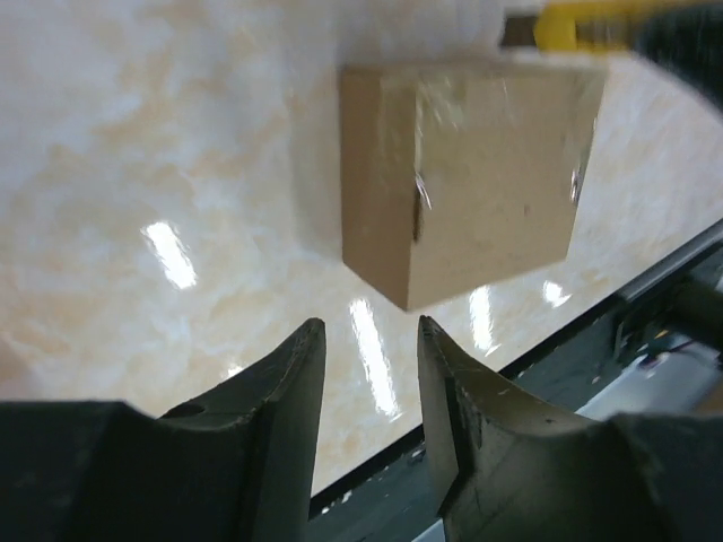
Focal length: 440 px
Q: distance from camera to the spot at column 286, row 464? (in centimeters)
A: 8.3
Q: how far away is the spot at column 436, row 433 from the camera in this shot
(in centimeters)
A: 10.1
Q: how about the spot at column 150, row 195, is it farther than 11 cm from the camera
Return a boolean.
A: true
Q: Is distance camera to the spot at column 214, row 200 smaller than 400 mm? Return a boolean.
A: true
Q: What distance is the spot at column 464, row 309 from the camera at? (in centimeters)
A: 32.2
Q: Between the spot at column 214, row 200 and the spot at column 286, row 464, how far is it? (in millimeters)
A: 144
